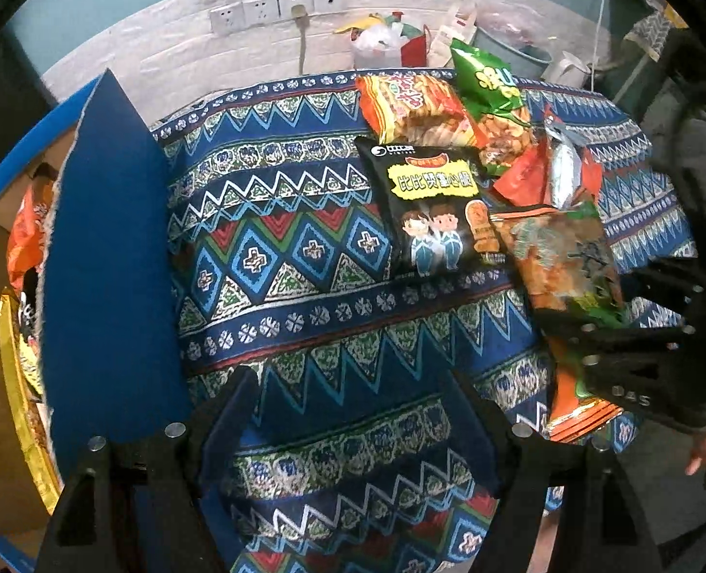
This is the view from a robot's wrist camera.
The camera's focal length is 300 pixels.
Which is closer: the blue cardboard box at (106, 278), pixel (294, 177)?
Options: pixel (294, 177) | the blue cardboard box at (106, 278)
the blue cardboard box at (106, 278)
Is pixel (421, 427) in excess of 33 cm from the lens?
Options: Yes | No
No
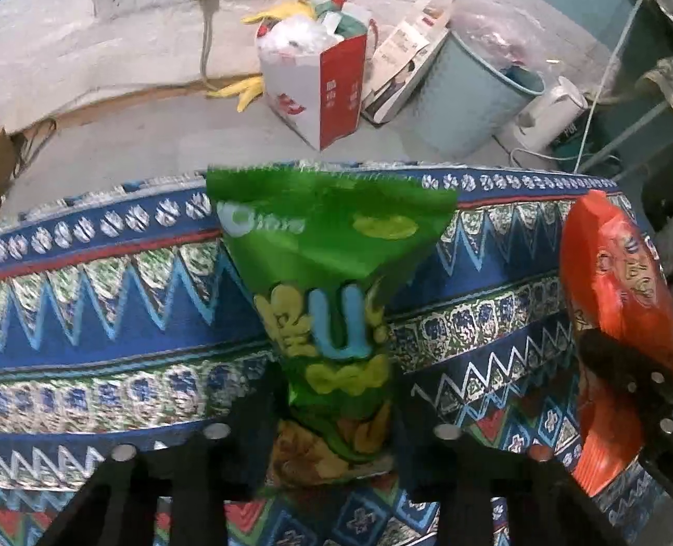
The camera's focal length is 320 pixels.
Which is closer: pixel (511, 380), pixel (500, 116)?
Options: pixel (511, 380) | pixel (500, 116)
pixel (511, 380)
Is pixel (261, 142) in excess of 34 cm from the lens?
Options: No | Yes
Yes
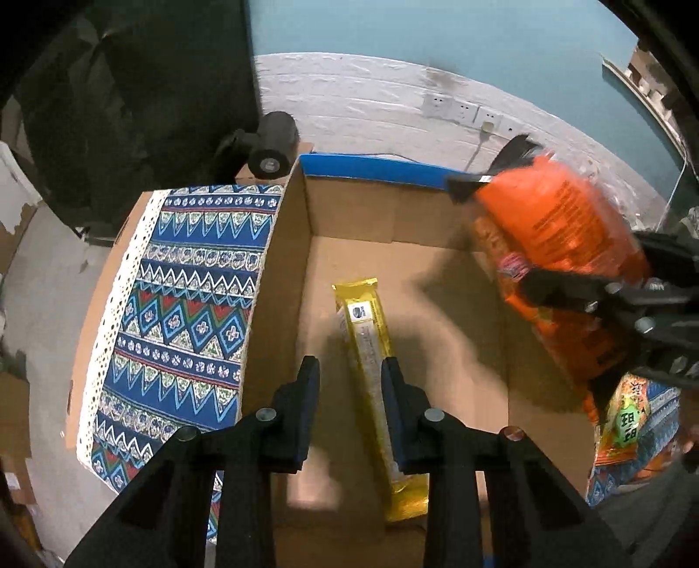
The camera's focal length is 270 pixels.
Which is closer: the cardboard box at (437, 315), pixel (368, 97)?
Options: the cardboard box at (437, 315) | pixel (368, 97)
the cardboard box at (437, 315)
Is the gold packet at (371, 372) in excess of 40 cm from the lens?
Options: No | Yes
No
